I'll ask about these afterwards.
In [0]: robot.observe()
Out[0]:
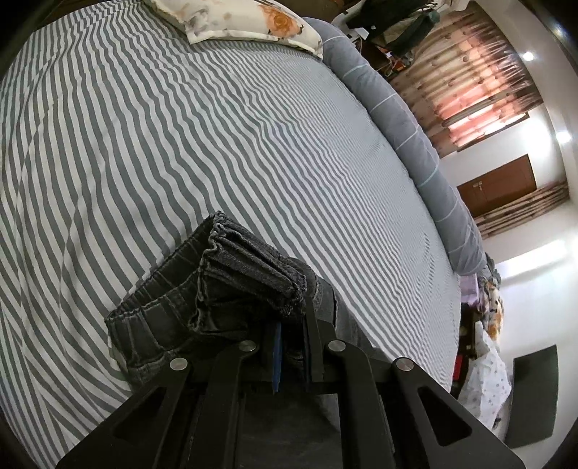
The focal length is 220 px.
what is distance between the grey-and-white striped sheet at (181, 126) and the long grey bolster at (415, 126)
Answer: Roughly 38.9 inches in a straight line.
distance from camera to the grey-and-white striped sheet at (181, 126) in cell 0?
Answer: Around 9.2 inches.
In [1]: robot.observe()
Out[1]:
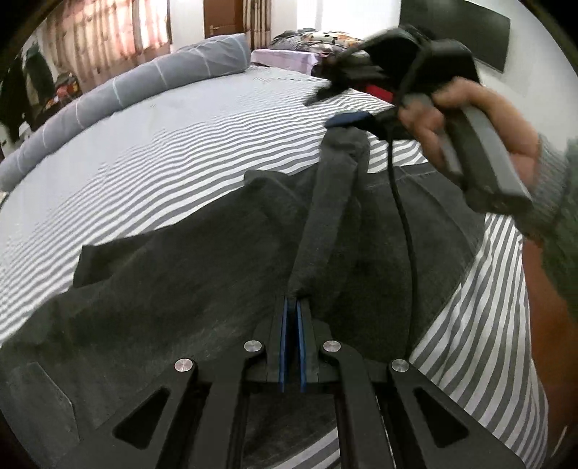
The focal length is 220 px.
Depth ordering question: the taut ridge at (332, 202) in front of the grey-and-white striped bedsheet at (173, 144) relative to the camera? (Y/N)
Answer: Y
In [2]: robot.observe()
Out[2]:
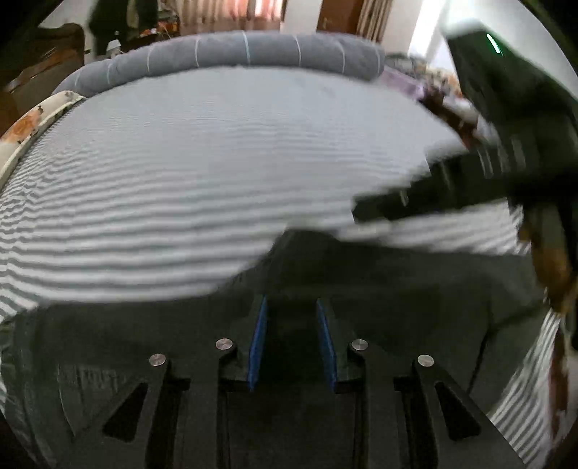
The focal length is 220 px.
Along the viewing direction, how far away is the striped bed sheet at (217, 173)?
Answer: Its depth is about 9.0 inches.
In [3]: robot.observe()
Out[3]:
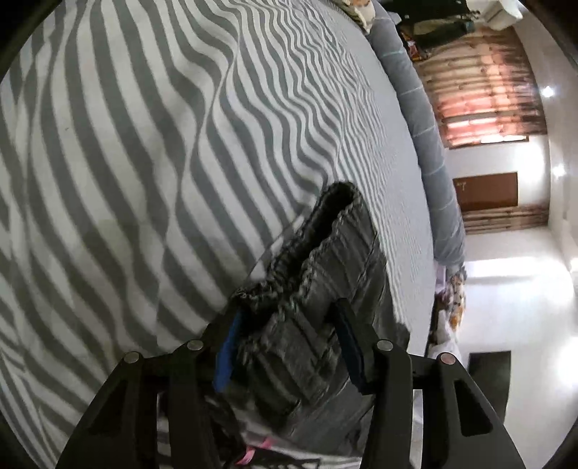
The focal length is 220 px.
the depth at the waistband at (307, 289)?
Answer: Roughly 4.0 inches.
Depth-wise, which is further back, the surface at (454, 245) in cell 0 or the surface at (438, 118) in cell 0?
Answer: The surface at (438, 118) in cell 0 is deeper.
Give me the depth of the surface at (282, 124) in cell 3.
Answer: About 5.0 inches.
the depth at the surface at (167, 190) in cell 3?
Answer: 2.9 inches.
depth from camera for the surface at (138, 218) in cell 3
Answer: About 2.5 inches from the camera.
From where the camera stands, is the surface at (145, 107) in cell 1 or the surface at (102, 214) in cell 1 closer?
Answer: The nearer one is the surface at (102, 214) in cell 1.
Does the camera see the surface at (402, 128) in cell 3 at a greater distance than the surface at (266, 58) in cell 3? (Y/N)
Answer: Y
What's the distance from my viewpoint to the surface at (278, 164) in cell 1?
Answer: I'd say 11.0 inches.
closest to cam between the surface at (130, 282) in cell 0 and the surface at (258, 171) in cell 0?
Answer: The surface at (130, 282) in cell 0.
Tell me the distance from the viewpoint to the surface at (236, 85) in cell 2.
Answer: Its depth is about 17.4 inches.
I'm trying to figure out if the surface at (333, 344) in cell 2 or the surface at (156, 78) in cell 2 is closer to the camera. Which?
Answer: Should be the surface at (333, 344) in cell 2.
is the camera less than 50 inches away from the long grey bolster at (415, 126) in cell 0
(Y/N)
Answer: Y
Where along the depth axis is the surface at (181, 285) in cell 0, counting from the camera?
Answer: Approximately 7.1 inches.
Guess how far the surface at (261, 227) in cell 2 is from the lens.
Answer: Roughly 7.6 inches from the viewpoint.
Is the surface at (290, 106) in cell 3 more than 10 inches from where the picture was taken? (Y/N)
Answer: N
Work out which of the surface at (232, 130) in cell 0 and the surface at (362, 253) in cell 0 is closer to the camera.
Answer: The surface at (232, 130) in cell 0 is nearer.
